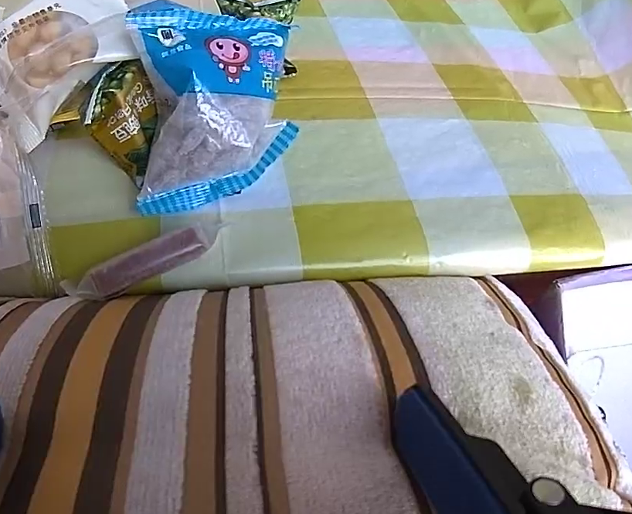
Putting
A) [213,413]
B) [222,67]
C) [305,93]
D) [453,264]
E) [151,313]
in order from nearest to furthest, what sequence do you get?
1. [213,413]
2. [151,313]
3. [222,67]
4. [453,264]
5. [305,93]

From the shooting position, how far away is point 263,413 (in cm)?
10.8

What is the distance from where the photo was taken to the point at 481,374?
0.429 feet

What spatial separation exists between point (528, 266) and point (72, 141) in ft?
0.77

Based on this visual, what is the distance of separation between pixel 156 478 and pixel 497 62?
32.7 cm

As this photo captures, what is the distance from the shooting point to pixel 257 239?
19.5 centimetres

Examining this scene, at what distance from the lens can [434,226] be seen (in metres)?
0.21

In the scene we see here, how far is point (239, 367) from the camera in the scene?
0.12 metres

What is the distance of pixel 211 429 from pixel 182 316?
48 millimetres

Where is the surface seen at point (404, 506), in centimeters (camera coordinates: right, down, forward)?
(2.1, 5.1, 9.0)

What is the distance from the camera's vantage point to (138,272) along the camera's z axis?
0.545 ft

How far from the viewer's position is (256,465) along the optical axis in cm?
9.5

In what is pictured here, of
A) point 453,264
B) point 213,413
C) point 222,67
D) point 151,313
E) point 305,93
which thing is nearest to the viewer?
point 213,413

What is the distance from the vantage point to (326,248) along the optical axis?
7.78 inches

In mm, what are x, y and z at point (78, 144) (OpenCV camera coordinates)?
(-116, -58, 211)

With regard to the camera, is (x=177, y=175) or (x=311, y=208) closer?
(x=177, y=175)

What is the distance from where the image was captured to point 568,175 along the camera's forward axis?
9.78 inches

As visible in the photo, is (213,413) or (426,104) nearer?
(213,413)

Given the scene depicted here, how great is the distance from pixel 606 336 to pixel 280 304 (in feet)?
0.61

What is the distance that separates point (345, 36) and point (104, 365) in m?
0.26

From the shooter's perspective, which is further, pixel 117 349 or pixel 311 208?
pixel 311 208

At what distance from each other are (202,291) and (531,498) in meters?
0.13

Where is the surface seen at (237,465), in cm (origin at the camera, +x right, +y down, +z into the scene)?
(-1.5, 4.5, 9.4)
